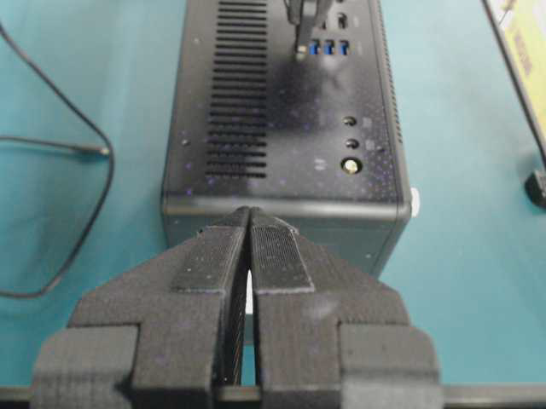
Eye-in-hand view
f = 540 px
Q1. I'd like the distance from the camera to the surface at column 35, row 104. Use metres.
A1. Relative to the camera, the surface at column 35, row 104 sits at a depth of 0.553 metres.

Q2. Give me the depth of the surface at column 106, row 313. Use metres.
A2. Relative to the camera, the surface at column 106, row 313 sits at a depth of 0.081 metres.

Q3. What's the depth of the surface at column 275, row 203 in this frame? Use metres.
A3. The range from the camera to the surface at column 275, row 203 is 0.273 metres.

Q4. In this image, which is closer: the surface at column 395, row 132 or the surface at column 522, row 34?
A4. Looking at the surface at column 395, row 132 and the surface at column 522, row 34, what sits nearer the lens is the surface at column 395, row 132.

